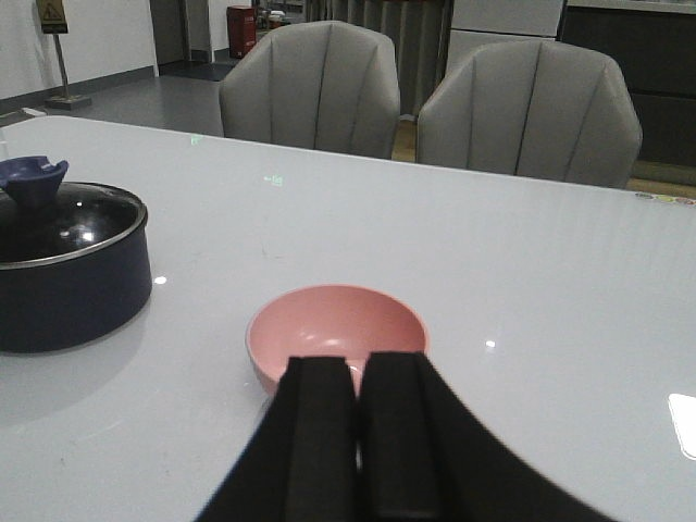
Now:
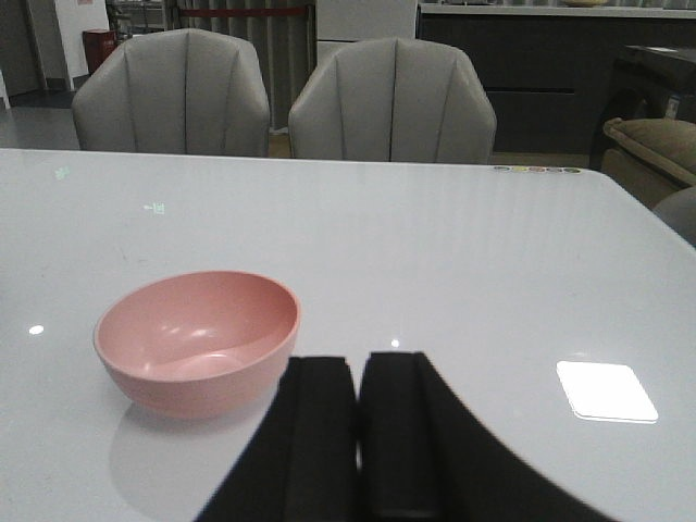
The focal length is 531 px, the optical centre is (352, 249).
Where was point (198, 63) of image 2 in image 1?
[337, 56]
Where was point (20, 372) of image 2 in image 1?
[176, 353]
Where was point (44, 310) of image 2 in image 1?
[196, 295]
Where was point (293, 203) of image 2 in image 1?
[418, 213]
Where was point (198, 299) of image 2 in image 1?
[332, 310]
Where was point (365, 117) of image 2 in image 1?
[497, 121]
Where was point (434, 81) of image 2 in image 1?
[577, 88]
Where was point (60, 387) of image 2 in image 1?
[209, 373]
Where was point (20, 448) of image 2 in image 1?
[176, 426]
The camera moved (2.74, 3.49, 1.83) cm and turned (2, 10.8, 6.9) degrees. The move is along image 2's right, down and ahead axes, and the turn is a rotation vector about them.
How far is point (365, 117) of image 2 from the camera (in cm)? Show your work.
Match in image 1: (497, 121)
Lens distortion: small
Corrected for the turn = (497, 121) rotated by (-2, -10.8, -6.9) degrees = (379, 134)
Shift in y = 134 - 117 = 17 px
Pixels from centre = 134 - 249 = -115 px
Depth = (focal length · move down - pixels from centre · move ahead) / shift = (531 · 3.49 - (-115) · 1.83) / 17 = (1853.19 - (-210.45)) / 17 = 2063.64 / 17 = 121.4 cm
